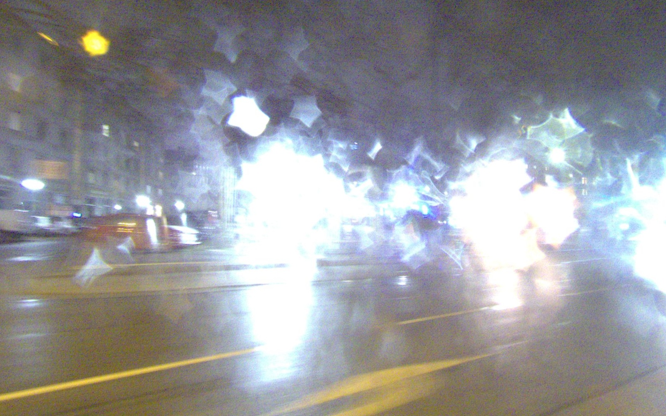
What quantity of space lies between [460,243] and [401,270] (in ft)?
32.8

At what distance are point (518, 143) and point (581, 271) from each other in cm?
2124

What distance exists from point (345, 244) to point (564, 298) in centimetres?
1119

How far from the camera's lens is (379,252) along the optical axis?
15.8 meters

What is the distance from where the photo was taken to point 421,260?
14.7m

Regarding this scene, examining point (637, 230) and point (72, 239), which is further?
point (637, 230)

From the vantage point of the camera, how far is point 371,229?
20779mm

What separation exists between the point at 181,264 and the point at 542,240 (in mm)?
19941

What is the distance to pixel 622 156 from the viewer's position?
127ft

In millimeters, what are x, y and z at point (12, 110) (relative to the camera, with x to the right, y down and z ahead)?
(-26308, -7675, 33695)

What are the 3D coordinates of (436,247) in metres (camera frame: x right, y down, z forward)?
(4.52, 1.68, 17.87)

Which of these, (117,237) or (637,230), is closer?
(117,237)

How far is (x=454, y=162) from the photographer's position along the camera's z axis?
32588 millimetres

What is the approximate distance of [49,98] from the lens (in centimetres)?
3802

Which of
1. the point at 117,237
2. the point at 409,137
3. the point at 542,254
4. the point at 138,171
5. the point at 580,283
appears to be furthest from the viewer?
the point at 138,171

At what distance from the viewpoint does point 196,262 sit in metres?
11.6

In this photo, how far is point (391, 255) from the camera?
610 inches

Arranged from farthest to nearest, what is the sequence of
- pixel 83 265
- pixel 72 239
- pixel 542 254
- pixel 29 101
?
pixel 29 101 → pixel 542 254 → pixel 72 239 → pixel 83 265

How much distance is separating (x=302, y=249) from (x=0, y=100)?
30.3 meters

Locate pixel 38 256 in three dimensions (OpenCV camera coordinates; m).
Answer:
(-8.59, 1.36, 11.99)

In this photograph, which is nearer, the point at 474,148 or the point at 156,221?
the point at 156,221

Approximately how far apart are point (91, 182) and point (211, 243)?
3820 centimetres

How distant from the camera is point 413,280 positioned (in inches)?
362
